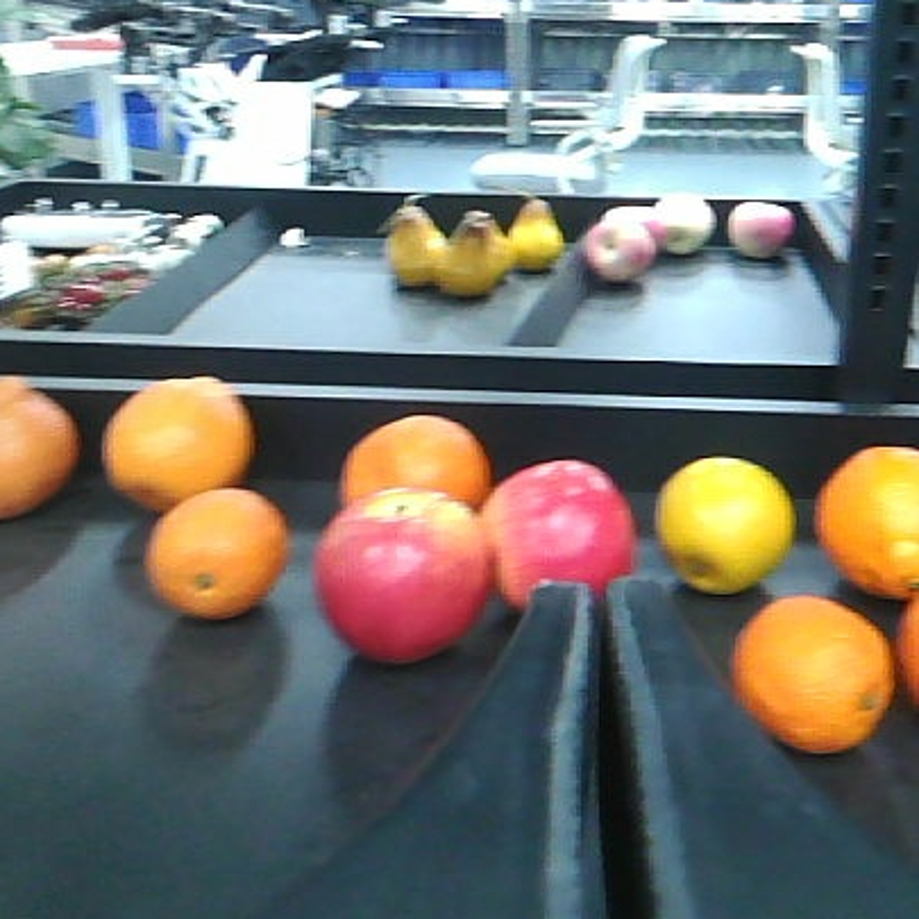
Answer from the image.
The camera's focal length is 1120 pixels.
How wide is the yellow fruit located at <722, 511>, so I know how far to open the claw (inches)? 3.3 inches
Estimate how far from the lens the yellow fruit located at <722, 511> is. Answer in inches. 26.4 inches
